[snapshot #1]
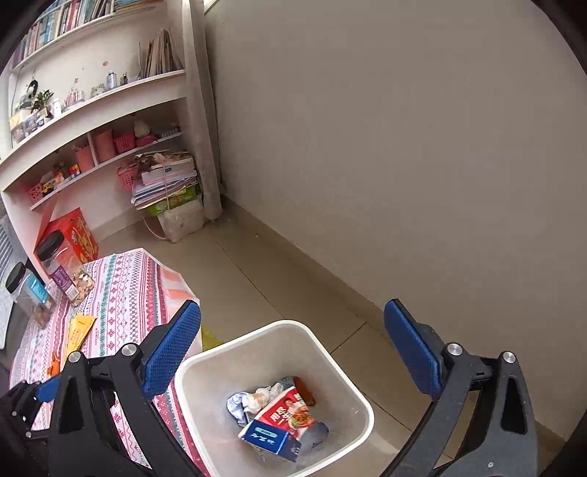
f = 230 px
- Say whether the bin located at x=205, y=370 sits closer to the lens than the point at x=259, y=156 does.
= yes
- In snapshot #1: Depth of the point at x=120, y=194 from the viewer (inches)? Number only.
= 40.2
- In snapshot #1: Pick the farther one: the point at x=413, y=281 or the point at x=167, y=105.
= point at x=167, y=105
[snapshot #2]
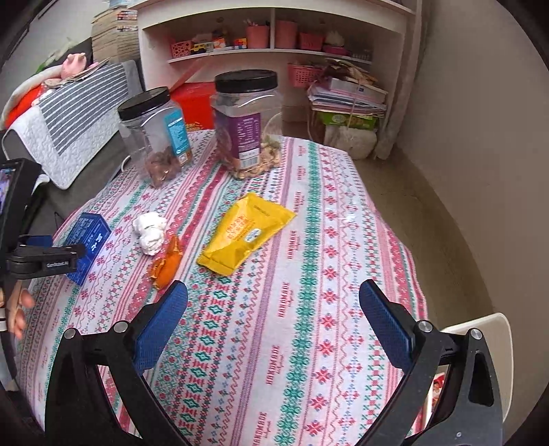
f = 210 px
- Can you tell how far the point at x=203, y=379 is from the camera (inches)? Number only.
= 6.1
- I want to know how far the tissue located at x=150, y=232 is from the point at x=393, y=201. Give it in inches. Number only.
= 30.9
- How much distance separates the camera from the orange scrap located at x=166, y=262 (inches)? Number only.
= 8.6
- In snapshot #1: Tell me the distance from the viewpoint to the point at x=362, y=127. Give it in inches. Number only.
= 15.4
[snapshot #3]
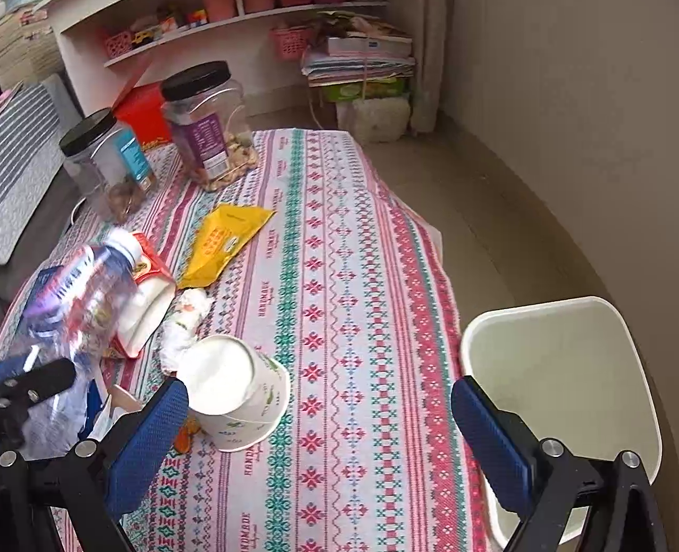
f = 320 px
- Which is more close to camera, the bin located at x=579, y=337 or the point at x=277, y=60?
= bin located at x=579, y=337
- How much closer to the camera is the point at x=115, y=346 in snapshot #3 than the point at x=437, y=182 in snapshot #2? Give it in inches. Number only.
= 14.7
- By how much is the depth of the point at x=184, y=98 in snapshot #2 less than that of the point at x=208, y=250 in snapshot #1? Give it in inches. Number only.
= 9.1
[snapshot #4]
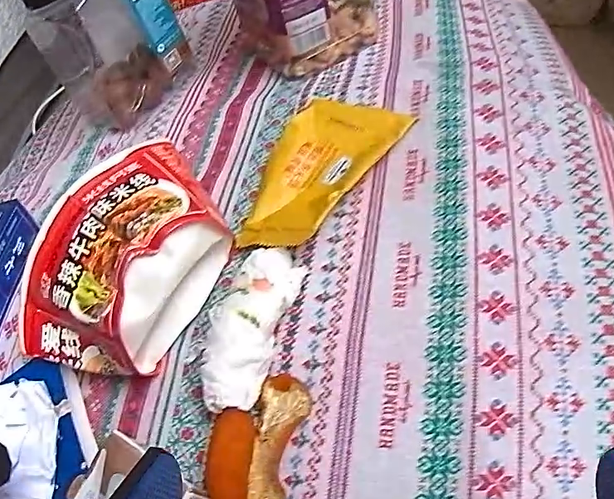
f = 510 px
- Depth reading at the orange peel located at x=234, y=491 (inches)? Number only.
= 7.9
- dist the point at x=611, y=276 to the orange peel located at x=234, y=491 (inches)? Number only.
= 8.4
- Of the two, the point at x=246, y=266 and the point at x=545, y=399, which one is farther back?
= point at x=246, y=266
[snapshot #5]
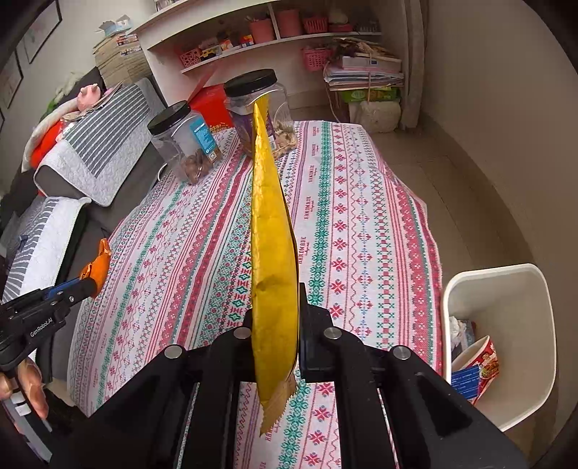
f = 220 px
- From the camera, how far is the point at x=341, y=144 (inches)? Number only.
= 15.6
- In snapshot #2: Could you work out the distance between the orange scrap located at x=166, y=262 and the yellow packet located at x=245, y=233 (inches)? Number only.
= 4.1
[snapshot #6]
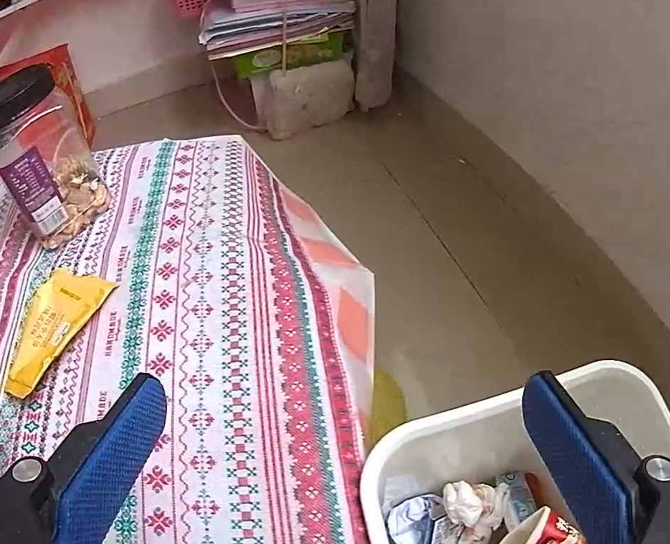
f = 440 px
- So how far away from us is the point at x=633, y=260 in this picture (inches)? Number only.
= 20.2
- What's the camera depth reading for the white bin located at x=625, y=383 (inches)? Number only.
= 10.5
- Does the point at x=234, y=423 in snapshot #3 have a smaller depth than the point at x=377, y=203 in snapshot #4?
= yes
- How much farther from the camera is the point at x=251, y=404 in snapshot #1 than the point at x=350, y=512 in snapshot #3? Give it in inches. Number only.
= 6.8
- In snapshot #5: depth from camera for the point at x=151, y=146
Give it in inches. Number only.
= 34.3
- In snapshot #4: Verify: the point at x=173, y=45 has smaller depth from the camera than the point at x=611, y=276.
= no
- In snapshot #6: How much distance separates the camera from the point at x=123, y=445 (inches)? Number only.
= 3.3
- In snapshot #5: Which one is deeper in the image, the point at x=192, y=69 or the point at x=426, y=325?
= point at x=192, y=69
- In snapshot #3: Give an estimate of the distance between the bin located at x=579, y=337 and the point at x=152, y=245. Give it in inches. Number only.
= 21.8
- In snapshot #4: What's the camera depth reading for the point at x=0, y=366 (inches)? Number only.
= 11.8
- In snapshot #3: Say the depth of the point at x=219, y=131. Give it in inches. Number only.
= 14.4
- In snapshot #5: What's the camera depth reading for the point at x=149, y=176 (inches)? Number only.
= 34.5
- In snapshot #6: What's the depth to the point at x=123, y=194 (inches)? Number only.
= 17.0
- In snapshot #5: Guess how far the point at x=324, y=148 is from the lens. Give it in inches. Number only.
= 15.3
